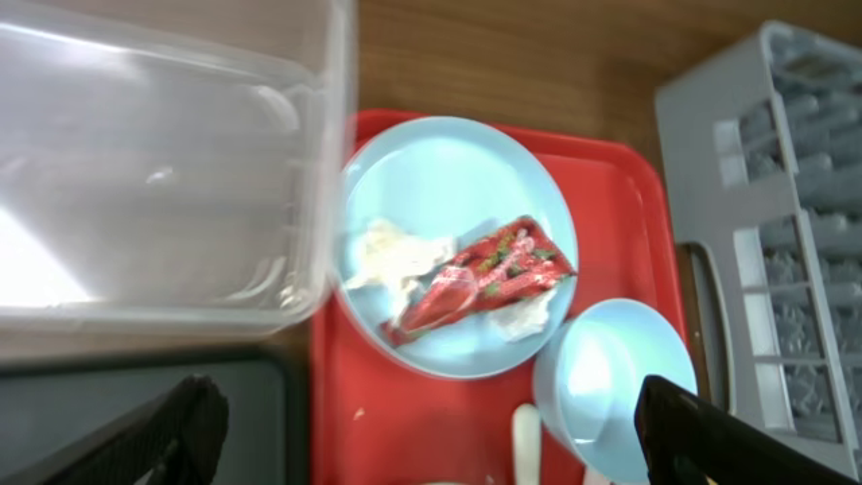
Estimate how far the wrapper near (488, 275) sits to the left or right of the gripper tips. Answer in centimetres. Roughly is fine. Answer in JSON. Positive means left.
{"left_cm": -4}
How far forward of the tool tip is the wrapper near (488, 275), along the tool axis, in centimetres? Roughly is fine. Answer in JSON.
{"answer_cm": 19}
